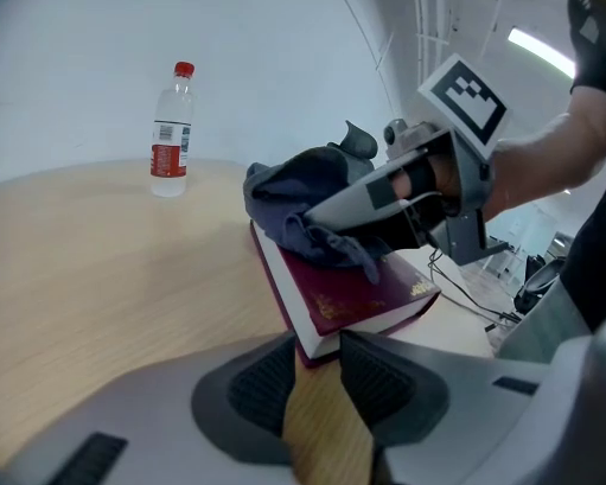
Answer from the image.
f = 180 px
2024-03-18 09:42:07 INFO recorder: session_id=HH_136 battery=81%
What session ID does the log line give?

HH_136

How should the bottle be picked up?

Grip it gently around the middle and keep it upright.

Check if the spot at (235, 103) is closer to camera than the spot at (278, 192). Yes or no?

no

If you stretched a string from the spot at (201, 154) straight to the book at (344, 294), how long would it be? A rough figure will do. Spell it out.

eighty-eight centimetres

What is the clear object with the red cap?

It is a plastic bottle.

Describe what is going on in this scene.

A person is using a hand-held gripper with a black and white square marker to hold a dark blue cloth over a thick book on a light wooden table. A clear bottle stands further back on the table against a pale wall. The jaws of another gripper are visible in the foreground.

